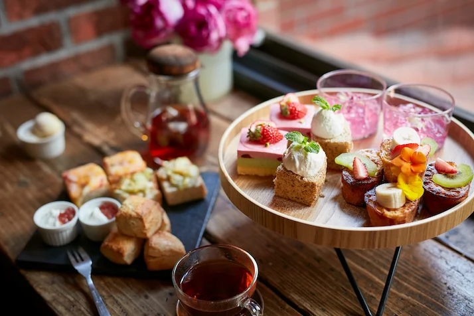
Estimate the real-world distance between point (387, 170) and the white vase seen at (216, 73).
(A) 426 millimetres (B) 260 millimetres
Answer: (A) 426 millimetres
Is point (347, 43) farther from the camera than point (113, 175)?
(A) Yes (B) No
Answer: (A) Yes
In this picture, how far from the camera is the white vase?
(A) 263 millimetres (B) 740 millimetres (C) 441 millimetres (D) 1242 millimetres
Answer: (D) 1242 millimetres
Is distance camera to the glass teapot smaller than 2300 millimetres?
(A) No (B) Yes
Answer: (B) Yes
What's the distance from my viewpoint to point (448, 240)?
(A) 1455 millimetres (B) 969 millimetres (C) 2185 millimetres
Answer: (B) 969 millimetres
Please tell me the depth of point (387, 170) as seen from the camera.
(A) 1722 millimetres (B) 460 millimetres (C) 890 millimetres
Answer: (C) 890 millimetres
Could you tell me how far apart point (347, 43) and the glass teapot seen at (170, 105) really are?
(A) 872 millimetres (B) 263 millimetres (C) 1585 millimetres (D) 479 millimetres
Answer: (D) 479 millimetres
